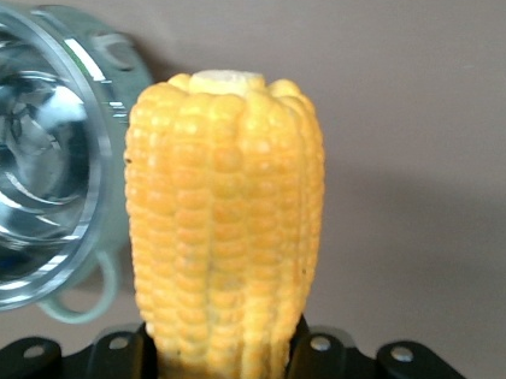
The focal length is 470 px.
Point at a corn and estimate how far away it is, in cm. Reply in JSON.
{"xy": [223, 154], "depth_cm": 9.9}
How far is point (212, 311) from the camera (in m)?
0.108
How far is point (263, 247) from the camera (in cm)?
10.5
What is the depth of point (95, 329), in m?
0.494
